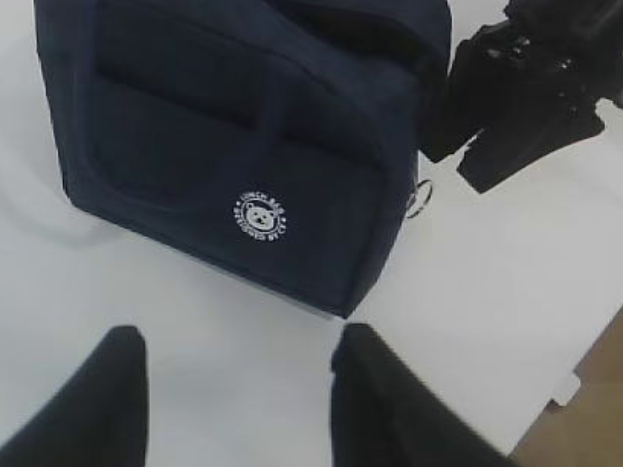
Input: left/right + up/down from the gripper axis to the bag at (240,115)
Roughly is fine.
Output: 4 millimetres right / 31 millimetres down
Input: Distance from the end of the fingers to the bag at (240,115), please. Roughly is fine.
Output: 263 millimetres
